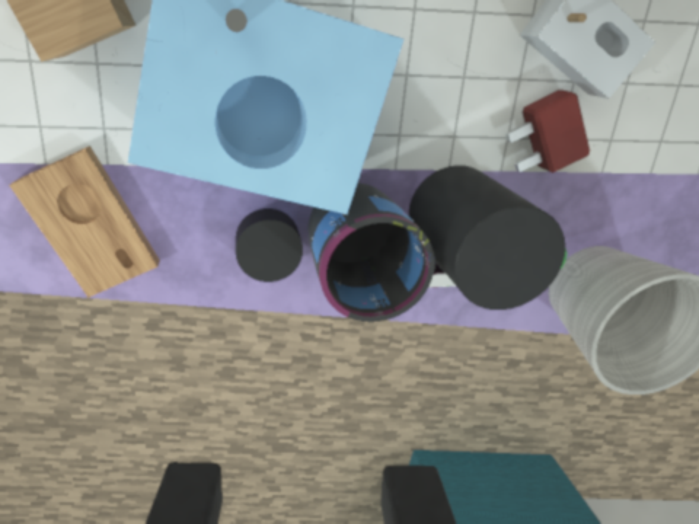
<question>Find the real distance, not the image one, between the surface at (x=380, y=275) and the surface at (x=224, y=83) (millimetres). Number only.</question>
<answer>166</answer>
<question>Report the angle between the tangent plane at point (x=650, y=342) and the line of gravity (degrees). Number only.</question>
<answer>10</answer>
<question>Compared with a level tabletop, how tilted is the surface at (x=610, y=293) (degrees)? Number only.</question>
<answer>80</answer>
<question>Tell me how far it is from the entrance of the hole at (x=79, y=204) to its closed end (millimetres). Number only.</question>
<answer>5</answer>
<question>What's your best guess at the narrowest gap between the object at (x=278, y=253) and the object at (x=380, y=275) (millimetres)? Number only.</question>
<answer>5</answer>
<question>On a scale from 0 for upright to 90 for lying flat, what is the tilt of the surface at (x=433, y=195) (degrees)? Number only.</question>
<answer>0</answer>
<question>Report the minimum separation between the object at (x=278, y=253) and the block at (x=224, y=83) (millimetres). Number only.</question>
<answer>29</answer>
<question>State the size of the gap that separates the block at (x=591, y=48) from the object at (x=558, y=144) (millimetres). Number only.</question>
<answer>8</answer>
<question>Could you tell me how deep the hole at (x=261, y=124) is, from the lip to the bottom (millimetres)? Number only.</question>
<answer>29</answer>
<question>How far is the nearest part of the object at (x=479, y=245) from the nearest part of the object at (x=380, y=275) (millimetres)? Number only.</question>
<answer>7</answer>
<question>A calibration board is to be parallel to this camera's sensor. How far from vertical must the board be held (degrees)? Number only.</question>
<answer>63</answer>
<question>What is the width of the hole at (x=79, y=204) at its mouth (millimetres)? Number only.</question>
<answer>27</answer>
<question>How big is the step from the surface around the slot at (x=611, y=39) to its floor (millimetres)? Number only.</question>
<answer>14</answer>
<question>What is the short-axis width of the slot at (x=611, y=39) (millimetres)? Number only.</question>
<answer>14</answer>
